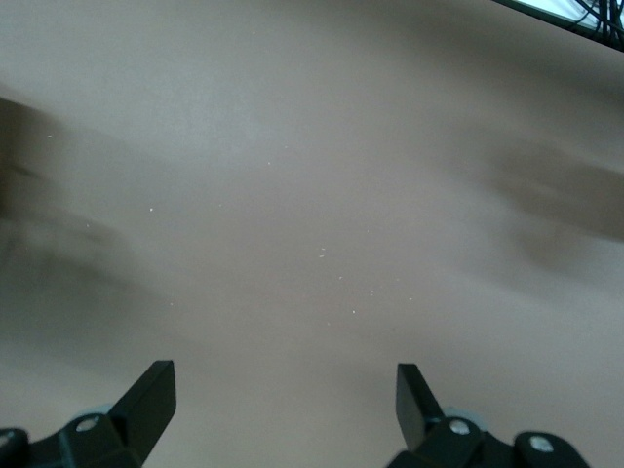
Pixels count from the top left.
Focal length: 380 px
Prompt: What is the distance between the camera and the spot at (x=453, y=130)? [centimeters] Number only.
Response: 54.5

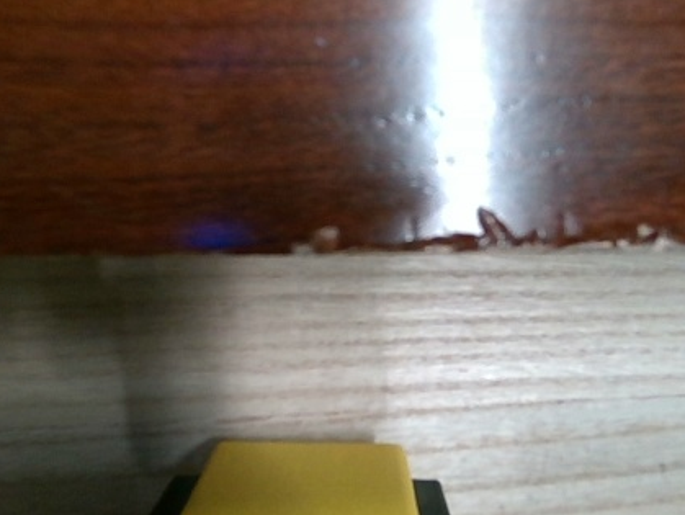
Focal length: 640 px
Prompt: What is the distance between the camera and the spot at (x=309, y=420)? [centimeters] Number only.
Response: 17.4

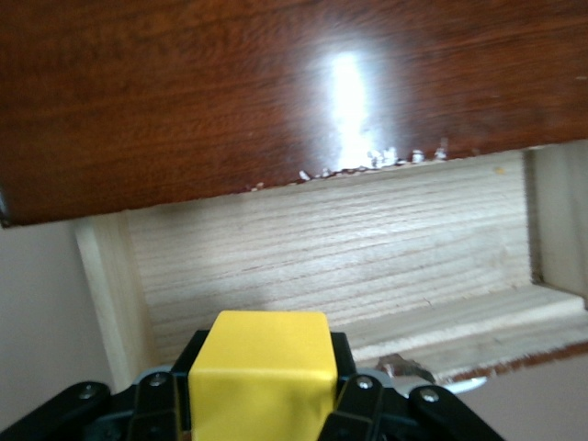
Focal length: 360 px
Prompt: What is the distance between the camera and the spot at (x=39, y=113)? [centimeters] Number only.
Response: 15.4

